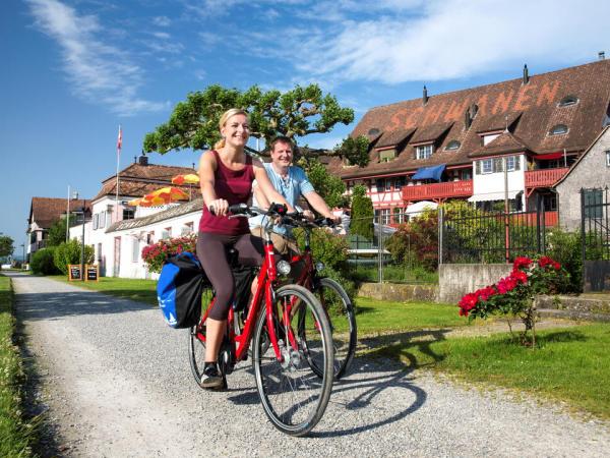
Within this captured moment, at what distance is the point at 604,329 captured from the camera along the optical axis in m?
6.72

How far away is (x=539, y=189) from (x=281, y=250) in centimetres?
3642

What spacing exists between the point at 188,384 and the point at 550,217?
31.1 metres

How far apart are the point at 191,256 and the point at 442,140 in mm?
41175

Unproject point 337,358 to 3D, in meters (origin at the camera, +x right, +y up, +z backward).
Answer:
(0.27, -1.09, -4.77)

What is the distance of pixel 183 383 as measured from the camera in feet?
14.7

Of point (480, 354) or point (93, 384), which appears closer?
point (93, 384)

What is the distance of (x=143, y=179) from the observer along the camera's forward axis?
4938cm

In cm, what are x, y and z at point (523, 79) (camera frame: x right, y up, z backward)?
(1662, 1135, -4316)

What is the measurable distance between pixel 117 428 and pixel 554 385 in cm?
308

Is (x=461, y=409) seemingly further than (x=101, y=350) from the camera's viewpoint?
No

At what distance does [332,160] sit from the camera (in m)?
50.1

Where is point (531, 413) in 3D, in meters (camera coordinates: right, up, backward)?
(1.42, -1.16, -3.56)

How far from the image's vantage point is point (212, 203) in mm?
3424

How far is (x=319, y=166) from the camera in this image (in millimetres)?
27438

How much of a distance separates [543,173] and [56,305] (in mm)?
31704

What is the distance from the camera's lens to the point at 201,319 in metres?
4.33

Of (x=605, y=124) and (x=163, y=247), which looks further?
(x=605, y=124)

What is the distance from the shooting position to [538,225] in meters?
9.95

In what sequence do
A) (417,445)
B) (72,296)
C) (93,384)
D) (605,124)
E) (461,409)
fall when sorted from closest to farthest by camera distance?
(417,445) < (461,409) < (93,384) < (72,296) < (605,124)

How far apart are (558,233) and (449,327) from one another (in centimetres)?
397

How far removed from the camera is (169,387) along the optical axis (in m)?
4.33

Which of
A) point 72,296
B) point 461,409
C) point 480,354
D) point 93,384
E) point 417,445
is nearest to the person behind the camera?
point 417,445
